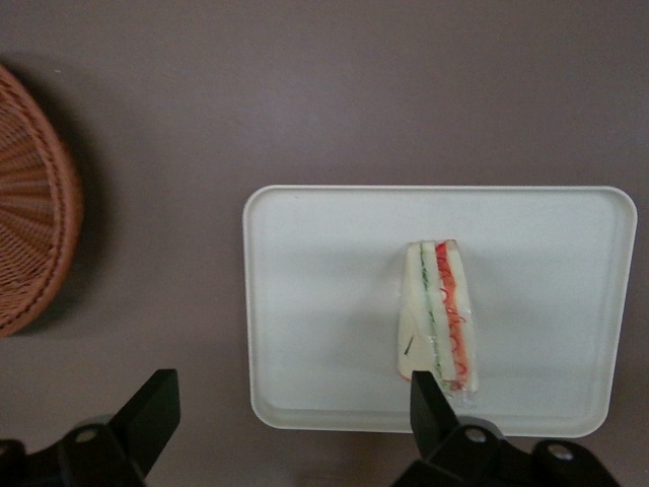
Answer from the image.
What's the distance from my viewpoint to point (x=318, y=333)?
a) 415 mm
b) 767 mm
=> a)
From the camera, how far is point (x=463, y=211)?
a) 1247 mm
b) 841 mm
c) 383 mm
d) 567 mm
=> c)
Where along the depth axis is point (x=362, y=400), counting from the camera?
a) 698 mm
b) 427 mm
=> b)
Does the gap between the lens and point (x=605, y=45) exceed 900 mm?
a) No
b) Yes
=> a)
Point (x=211, y=175) is how far from the camera?
a) 392 mm
b) 723 mm
=> a)
What distance separates point (x=621, y=239) from the camera?
a) 378 mm
b) 2315 mm
c) 1265 mm
d) 692 mm
=> a)
